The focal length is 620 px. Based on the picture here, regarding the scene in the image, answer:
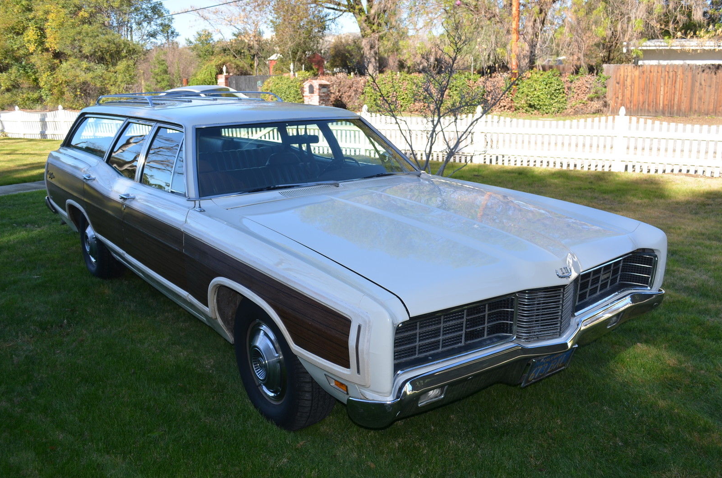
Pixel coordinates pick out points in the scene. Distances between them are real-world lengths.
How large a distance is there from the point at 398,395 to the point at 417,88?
8.01 meters

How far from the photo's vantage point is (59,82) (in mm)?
33871

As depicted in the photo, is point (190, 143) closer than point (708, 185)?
Yes

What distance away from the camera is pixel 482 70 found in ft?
96.1

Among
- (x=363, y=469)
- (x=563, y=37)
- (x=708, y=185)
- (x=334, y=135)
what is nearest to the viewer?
(x=363, y=469)

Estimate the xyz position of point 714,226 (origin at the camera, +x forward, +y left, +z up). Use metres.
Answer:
(7.53, -4.28, 0.15)

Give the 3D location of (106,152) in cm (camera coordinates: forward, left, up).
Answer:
(513, 210, 71)

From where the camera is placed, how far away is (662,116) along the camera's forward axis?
2370 centimetres

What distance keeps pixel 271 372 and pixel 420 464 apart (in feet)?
2.87

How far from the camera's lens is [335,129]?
15.6ft

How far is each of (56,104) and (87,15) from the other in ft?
16.7

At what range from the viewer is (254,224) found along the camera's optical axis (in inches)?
135

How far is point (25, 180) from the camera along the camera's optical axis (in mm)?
12046

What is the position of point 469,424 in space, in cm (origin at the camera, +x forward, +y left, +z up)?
(343, -60, -102)

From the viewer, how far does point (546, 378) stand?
3.64 m

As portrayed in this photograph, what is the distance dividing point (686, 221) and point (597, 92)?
1806 cm

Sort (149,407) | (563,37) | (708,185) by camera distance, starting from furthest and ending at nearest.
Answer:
(563,37) → (708,185) → (149,407)

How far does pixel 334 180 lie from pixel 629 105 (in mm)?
23033

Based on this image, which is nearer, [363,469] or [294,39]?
[363,469]

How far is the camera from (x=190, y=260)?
145 inches

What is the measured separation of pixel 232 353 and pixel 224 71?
112 ft

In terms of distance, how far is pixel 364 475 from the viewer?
2989 mm

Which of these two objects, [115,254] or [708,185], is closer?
[115,254]
